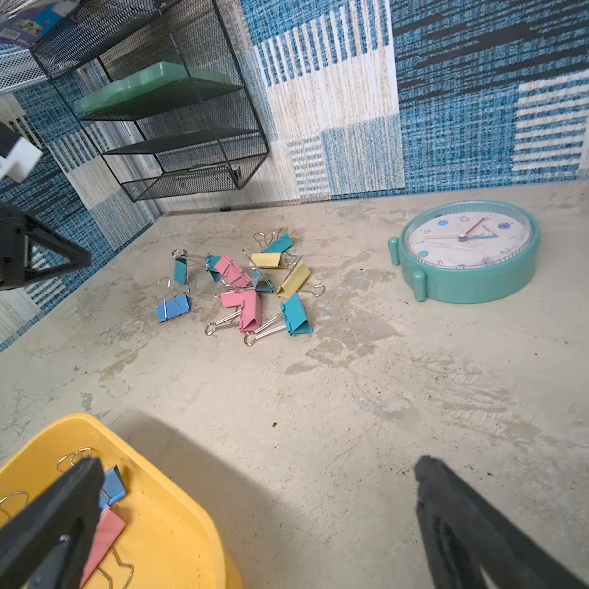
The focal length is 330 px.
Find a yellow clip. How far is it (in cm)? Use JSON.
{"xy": [301, 273], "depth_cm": 45.2}
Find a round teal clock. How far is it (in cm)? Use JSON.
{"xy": [465, 252], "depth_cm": 33.6}
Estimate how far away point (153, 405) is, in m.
0.38
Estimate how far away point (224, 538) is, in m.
0.25
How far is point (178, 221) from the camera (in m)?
0.81
